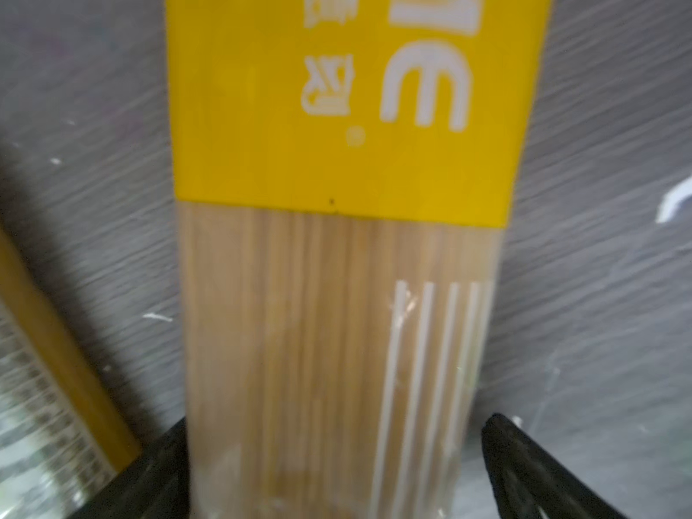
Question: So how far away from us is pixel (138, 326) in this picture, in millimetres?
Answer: 93 mm.

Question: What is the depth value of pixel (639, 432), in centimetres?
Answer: 9.9 cm.

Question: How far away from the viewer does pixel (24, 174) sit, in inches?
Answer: 3.3 in.

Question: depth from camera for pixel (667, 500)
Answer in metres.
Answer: 0.104 m.

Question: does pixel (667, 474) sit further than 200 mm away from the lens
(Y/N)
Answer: N.

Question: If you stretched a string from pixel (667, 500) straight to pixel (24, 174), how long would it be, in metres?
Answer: 0.235 m.

